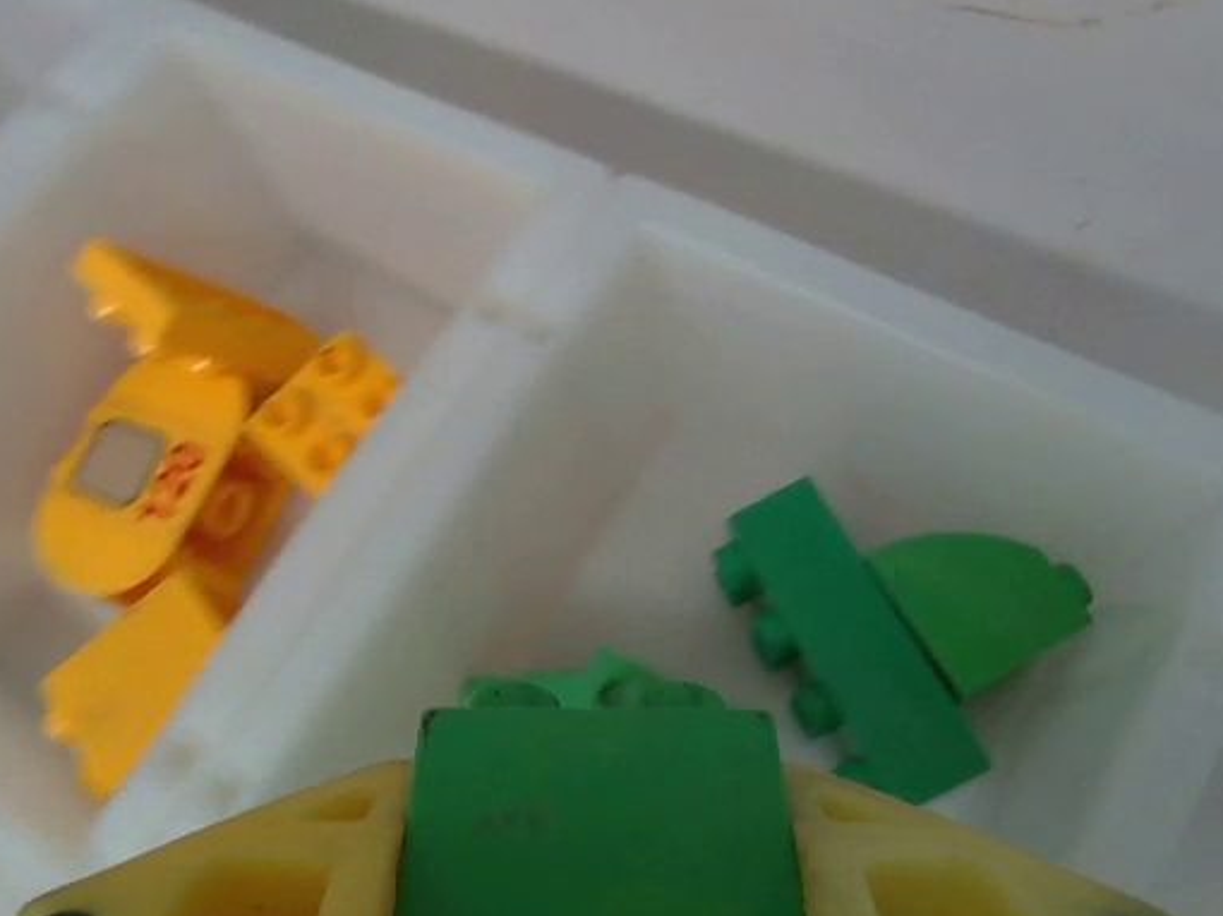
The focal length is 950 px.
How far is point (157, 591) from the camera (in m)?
0.204
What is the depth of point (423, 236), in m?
0.219
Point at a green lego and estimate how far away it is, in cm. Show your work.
Position in the image: (600, 881)
Edges: (399, 881), (799, 881)
Apparent size = 799 − 399 = 400 px
Physical size ≈ 3.0 cm
Distance from the camera = focal length × physical size / apparent size = 950 × 3.0 / 400 = 7.1 cm
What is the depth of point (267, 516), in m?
0.231
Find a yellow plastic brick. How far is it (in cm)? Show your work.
Position in the image: (312, 420)
Edges: (275, 465), (382, 358)
Apparent size = √((382 − 275)² + (465 − 358)²) = 151 px
Physical size ≈ 3.3 cm
Distance from the camera = focal length × physical size / apparent size = 950 × 3.3 / 151 = 20.8 cm
